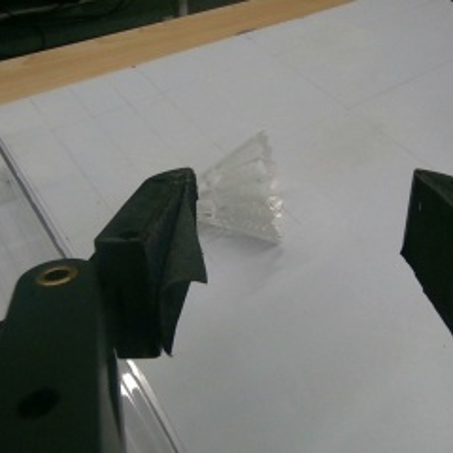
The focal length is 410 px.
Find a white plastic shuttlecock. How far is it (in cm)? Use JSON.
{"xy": [240, 202], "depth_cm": 21.9}
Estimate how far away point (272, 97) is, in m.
0.36
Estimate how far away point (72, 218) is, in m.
0.25
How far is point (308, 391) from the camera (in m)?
0.20
